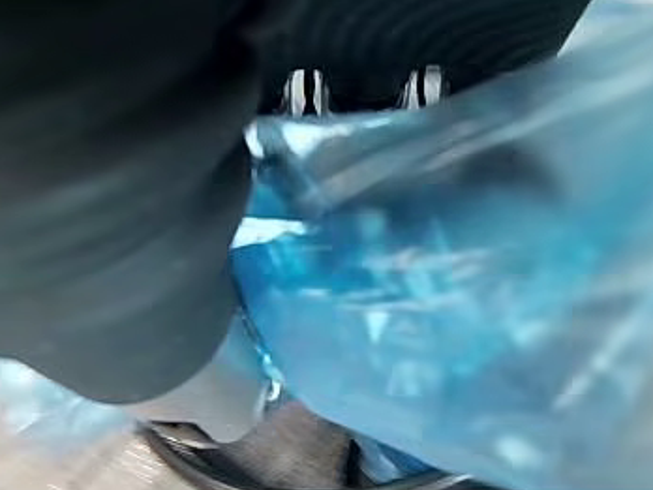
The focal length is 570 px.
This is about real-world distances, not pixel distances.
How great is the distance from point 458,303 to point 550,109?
0.035 metres

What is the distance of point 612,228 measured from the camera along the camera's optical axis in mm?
89

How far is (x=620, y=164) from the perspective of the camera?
0.300ft

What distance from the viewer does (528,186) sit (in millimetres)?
91

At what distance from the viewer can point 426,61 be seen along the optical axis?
0.081 m

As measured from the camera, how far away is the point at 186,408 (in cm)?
10.6

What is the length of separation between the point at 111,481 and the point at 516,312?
49.4cm

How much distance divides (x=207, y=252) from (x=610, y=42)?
7.6 cm

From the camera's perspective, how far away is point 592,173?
9.1 cm

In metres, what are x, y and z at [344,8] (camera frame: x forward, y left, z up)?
(0.065, -0.002, 0.026)

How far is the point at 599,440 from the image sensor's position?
8.9cm

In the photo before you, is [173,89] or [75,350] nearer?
[173,89]

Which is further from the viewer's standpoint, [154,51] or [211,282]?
[211,282]

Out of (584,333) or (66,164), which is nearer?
(66,164)

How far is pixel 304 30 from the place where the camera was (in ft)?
0.222

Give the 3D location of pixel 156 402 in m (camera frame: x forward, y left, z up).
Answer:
(0.103, 0.031, -0.029)

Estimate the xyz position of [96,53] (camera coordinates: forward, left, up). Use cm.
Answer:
(4.9, 2.0, 1.6)

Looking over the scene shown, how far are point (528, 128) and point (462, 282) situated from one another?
2.7cm

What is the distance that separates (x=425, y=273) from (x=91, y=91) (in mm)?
57

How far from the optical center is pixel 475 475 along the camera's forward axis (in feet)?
0.319
